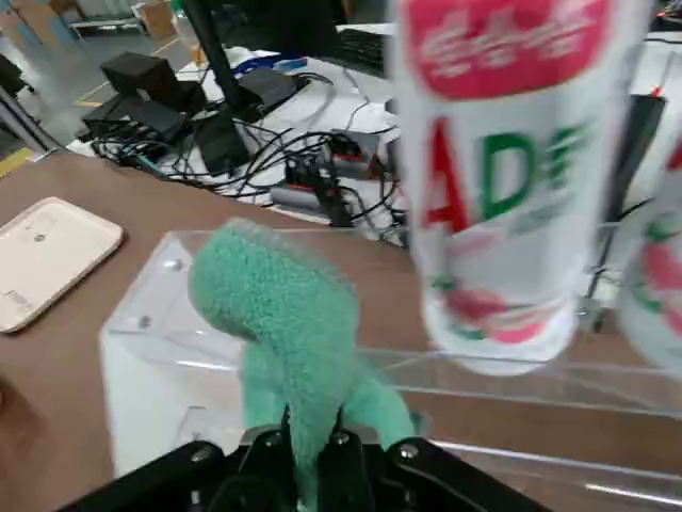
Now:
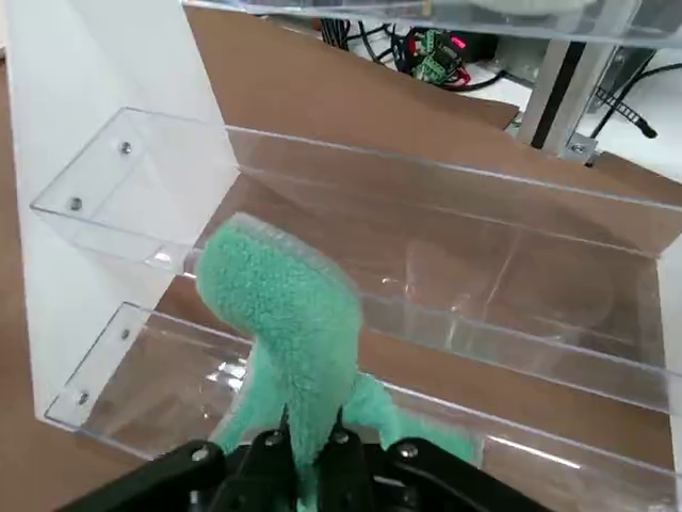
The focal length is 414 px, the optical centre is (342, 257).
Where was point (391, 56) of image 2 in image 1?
[393, 229]
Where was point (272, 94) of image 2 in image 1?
hidden
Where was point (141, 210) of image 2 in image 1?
hidden
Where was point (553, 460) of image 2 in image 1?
out of view
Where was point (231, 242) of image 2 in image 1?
moved
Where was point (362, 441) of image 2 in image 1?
on the gripper
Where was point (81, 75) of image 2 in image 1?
[160, 405]
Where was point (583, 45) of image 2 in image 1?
hidden
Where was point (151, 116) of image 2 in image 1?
[211, 397]
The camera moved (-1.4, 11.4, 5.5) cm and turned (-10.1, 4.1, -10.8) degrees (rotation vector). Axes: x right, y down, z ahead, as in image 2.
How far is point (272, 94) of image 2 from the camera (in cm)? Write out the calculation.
Same point in image 1: hidden, so can't triangulate
Depth ≈ 43.9 cm
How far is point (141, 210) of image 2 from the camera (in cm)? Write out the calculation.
Same point in image 1: hidden, so can't triangulate
Depth ≈ 26.3 cm
